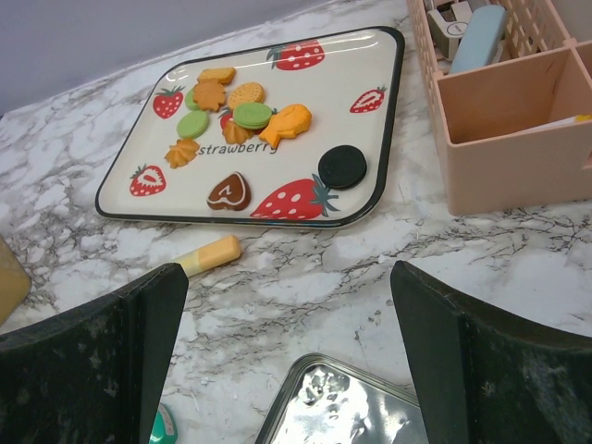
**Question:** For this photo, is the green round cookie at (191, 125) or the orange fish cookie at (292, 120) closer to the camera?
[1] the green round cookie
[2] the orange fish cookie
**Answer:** [2]

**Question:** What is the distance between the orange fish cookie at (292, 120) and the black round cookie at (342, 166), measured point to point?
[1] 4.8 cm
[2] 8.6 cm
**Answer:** [2]

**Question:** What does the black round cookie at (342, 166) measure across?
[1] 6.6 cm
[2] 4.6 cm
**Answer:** [2]

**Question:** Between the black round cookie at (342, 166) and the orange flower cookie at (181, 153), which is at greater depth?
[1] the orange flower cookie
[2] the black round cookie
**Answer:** [1]

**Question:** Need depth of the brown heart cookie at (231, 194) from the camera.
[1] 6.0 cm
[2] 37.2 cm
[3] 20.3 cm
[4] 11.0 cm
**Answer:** [2]

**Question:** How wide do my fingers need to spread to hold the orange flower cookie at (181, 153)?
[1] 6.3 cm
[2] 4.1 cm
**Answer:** [2]

